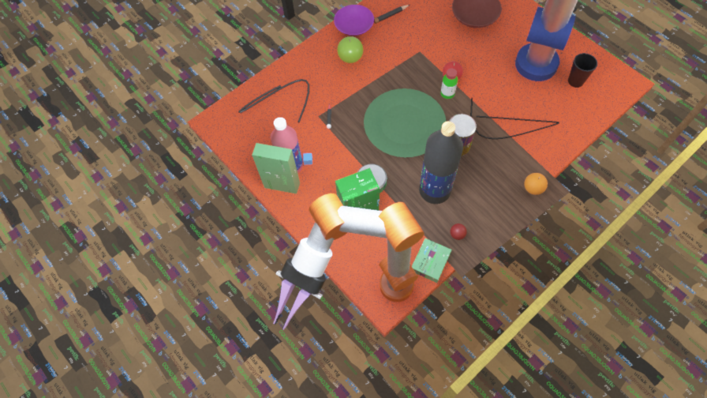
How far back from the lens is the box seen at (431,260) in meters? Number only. 1.43
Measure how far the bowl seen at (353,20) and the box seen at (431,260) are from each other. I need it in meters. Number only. 0.86
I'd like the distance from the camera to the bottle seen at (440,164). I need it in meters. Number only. 1.33
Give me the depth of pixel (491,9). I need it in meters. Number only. 1.81
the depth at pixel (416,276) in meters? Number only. 1.30
